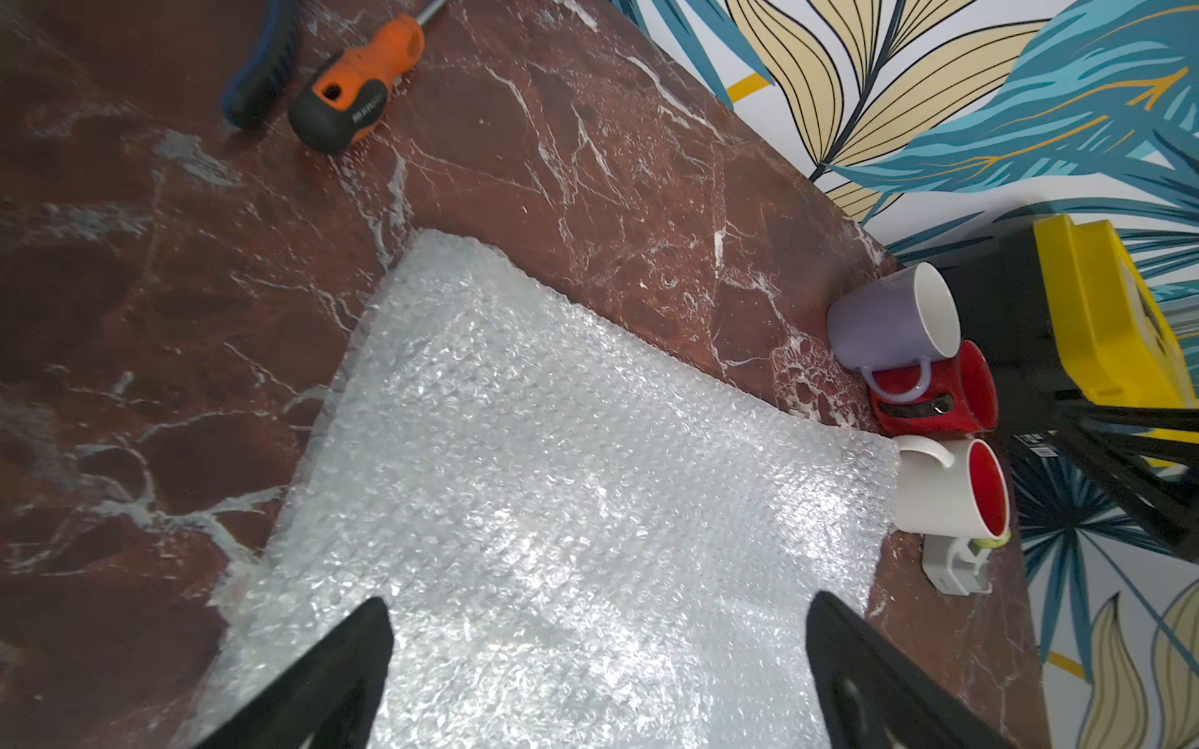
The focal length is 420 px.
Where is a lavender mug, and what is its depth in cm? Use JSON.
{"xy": [893, 323], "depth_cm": 39.0}
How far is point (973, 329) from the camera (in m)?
0.490
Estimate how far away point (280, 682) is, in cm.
6.9
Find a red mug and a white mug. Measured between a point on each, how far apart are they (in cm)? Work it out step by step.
Red mug: pixel (959, 404), depth ≈ 38.9 cm
White mug: pixel (951, 497), depth ≈ 38.0 cm
Difference across the image ≈ 8.0 cm
Depth difference = 38.9 − 38.0 = 0.9 cm
Distance = √(difference across the image² + depth difference²) = √(8.0² + 0.9²) = 8.1 cm
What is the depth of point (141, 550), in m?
0.161
